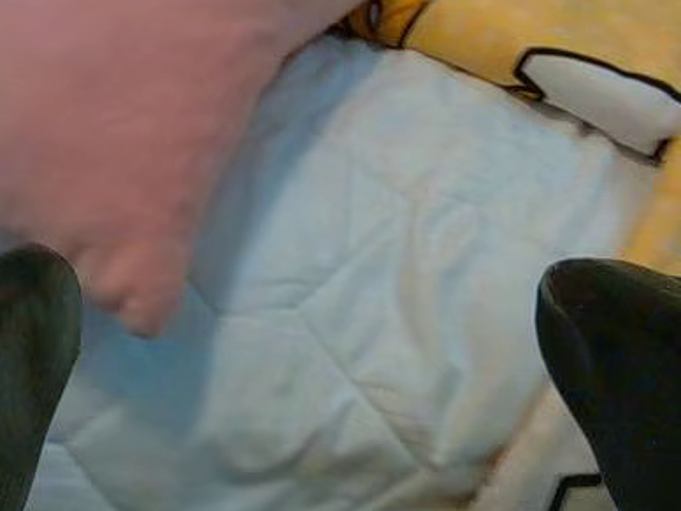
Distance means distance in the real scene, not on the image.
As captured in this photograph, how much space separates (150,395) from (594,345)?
244 millimetres

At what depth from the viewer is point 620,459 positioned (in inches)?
3.53

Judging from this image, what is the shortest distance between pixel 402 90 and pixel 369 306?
0.545 feet

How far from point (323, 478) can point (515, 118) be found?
0.235 metres

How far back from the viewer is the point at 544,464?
312mm

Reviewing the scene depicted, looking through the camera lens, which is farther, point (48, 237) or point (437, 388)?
point (437, 388)

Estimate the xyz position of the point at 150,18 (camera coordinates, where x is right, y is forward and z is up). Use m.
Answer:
(-0.075, 0.272, 0.093)

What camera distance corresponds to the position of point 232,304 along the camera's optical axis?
32.2 centimetres

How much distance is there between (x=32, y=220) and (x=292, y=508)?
0.167m

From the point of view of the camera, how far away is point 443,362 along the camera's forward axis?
32.5cm

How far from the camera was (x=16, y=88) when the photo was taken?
0.246m

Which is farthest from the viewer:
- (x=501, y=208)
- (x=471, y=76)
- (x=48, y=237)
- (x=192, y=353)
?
(x=471, y=76)

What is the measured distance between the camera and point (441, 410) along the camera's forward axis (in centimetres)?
32.1

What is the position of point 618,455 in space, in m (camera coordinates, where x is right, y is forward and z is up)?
(0.032, 0.090, -0.023)

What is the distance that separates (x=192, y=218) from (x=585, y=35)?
28.8 centimetres

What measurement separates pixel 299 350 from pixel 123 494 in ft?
0.321

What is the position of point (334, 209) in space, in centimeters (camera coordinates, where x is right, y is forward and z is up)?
(-0.3, 35.9, 2.3)

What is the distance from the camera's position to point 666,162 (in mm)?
376

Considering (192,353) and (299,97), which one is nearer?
(192,353)

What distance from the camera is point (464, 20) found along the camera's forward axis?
46.2 centimetres

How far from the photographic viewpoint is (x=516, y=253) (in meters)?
0.352

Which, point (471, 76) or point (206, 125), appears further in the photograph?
point (471, 76)

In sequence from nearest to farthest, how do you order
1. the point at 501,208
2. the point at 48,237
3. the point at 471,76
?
the point at 48,237, the point at 501,208, the point at 471,76
